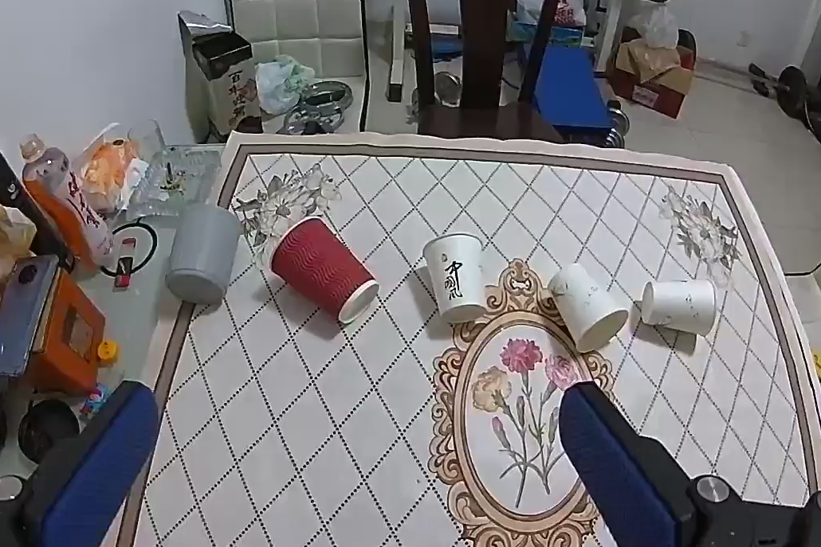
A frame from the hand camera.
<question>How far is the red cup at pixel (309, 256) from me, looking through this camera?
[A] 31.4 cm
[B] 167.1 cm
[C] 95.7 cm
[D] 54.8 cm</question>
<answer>D</answer>
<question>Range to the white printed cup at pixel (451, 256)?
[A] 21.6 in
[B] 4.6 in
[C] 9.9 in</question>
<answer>A</answer>
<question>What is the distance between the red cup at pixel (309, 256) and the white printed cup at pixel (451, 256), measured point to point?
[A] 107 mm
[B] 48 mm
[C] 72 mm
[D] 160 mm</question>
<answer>D</answer>
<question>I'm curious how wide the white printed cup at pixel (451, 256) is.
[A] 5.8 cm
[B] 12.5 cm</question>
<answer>A</answer>
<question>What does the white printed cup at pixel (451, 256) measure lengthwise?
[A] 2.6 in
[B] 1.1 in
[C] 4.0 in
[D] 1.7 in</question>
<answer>C</answer>
